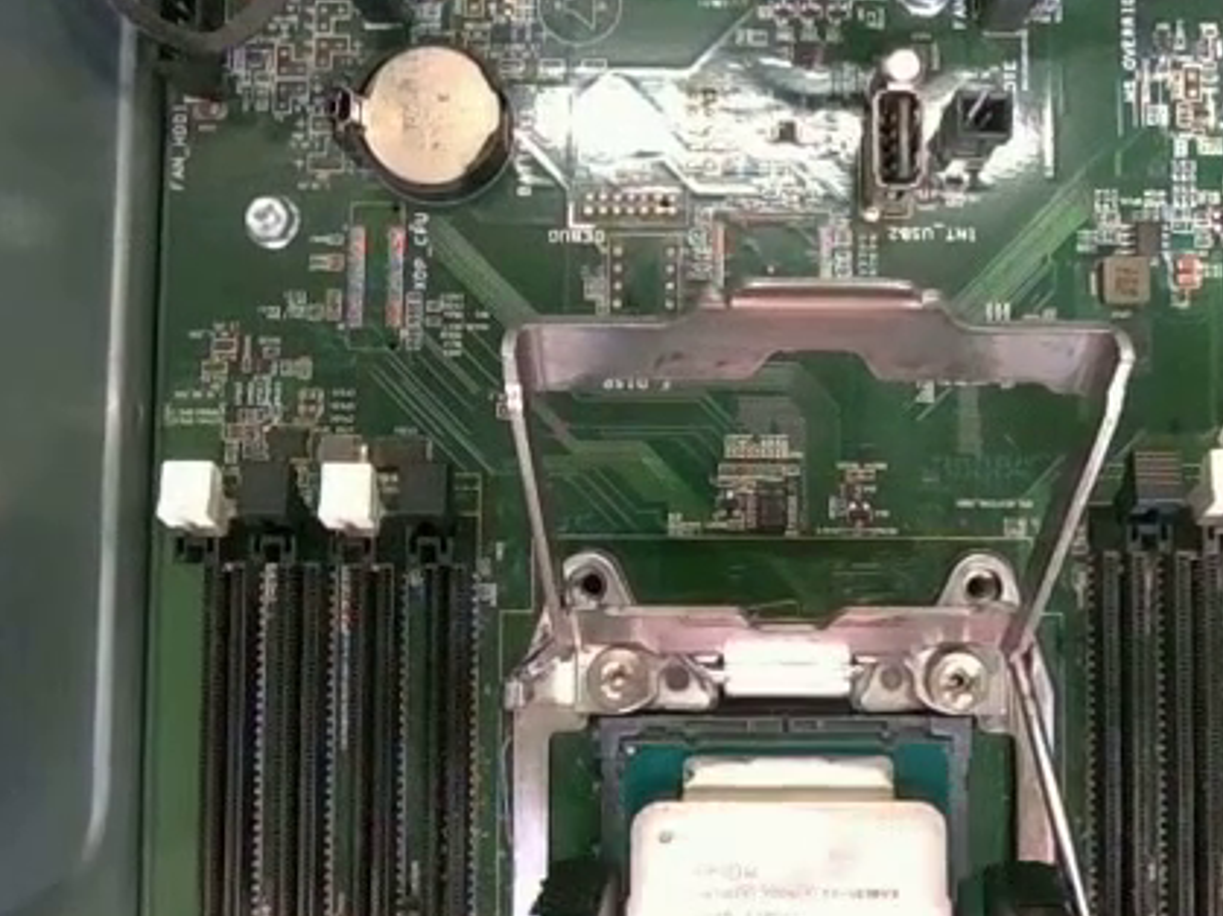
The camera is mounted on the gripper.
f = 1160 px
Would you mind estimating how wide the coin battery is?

0.9 inches

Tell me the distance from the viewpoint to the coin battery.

6.4 inches

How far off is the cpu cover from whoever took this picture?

4.4 inches

